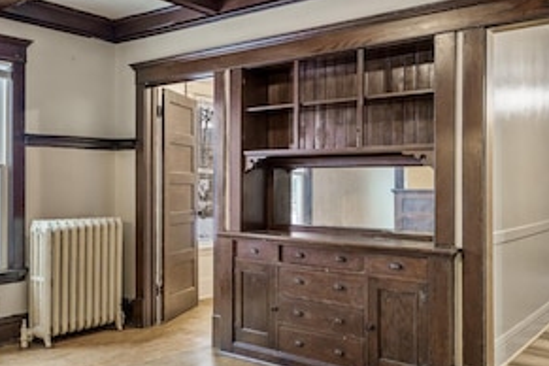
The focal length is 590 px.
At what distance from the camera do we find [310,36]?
13.6 ft

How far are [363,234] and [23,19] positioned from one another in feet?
10.3

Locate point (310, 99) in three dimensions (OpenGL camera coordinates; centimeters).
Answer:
(25, 62, -438)

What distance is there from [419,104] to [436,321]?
1.40 meters

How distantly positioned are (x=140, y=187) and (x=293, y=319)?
6.24 ft

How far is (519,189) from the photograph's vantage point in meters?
4.81

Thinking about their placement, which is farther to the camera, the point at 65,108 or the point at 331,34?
the point at 65,108

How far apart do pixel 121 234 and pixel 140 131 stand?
3.08 feet

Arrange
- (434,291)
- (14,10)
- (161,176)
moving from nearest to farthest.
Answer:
1. (434,291)
2. (14,10)
3. (161,176)

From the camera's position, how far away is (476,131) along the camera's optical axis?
11.7 feet

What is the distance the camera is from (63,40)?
16.1ft

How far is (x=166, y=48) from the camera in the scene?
4997 mm

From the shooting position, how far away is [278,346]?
166 inches

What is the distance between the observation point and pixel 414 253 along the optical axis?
3653mm

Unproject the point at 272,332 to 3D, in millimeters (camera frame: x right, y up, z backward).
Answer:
(-30, -1056, -4249)

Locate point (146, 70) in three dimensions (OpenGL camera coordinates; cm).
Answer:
(-115, 100, -513)

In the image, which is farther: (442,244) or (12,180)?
(12,180)

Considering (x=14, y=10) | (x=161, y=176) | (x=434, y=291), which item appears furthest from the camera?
(x=161, y=176)

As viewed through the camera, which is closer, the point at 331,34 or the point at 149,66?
the point at 331,34

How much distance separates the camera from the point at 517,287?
480 centimetres

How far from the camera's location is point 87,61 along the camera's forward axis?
16.9 feet

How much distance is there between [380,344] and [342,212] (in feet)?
3.52

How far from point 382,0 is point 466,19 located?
1.89 ft
